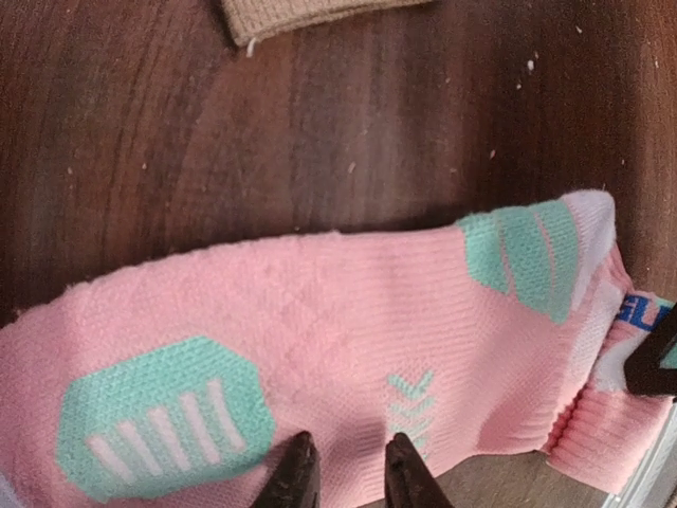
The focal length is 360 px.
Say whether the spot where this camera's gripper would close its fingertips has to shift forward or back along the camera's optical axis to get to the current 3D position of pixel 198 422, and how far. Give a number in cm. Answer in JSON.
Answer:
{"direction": "back", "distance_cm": 2.5}

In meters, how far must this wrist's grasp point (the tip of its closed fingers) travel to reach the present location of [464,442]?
0.042

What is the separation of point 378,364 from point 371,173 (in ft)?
0.159

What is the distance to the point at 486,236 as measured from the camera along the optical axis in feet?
0.293

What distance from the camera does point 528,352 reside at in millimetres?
104

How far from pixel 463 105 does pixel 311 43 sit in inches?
1.84

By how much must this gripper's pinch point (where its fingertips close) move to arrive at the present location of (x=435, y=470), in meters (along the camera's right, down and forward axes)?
(0.029, 0.017, 0.011)

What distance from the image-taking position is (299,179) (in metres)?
0.083

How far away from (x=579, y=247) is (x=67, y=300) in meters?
0.134

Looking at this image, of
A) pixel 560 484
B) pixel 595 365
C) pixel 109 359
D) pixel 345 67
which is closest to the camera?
pixel 109 359

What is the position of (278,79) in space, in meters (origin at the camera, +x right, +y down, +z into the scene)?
(-0.017, -0.045, 0.077)

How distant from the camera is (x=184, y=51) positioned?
69 millimetres

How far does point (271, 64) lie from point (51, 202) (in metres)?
0.064

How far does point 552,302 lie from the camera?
0.324 feet

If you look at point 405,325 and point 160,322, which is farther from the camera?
point 405,325

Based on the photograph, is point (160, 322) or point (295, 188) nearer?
point (160, 322)

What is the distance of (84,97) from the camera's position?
6.3 cm

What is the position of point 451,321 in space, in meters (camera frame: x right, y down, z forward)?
(0.027, 0.015, 0.090)

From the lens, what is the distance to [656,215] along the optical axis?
5.53 inches

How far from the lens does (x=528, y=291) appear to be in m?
0.095

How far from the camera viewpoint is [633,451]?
9.6 centimetres

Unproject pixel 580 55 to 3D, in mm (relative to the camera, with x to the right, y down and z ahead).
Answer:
(95, -86, 107)

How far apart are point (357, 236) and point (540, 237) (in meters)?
0.053

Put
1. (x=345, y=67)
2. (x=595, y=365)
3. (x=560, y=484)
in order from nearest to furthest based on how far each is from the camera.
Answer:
(x=345, y=67) → (x=595, y=365) → (x=560, y=484)

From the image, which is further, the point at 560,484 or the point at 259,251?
the point at 560,484

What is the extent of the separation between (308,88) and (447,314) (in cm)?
6.7

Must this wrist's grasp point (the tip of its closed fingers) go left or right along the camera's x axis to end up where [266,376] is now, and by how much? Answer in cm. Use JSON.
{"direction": "left", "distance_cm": 2.0}
